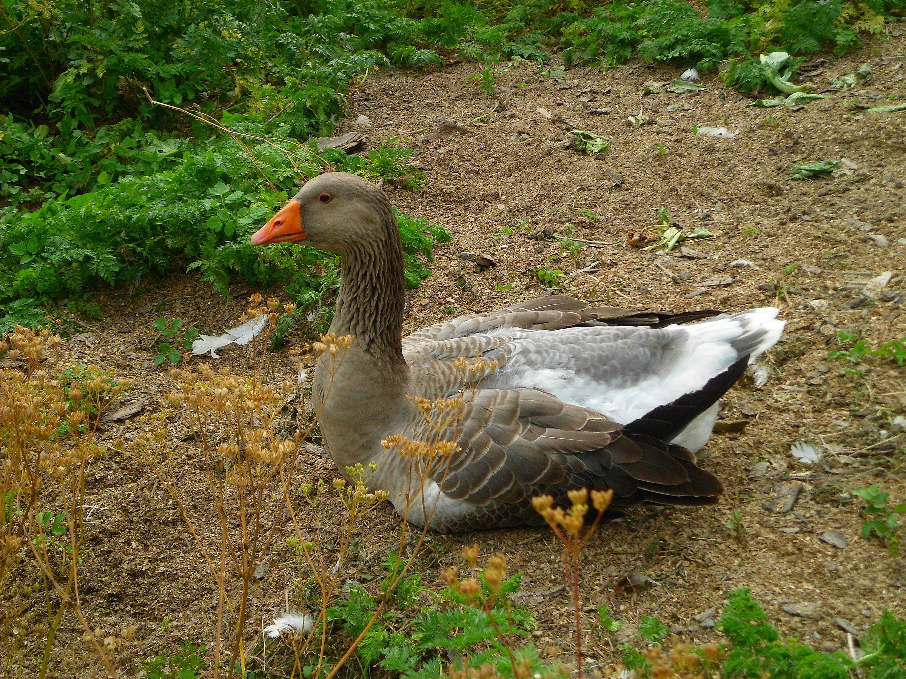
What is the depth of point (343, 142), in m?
3.245
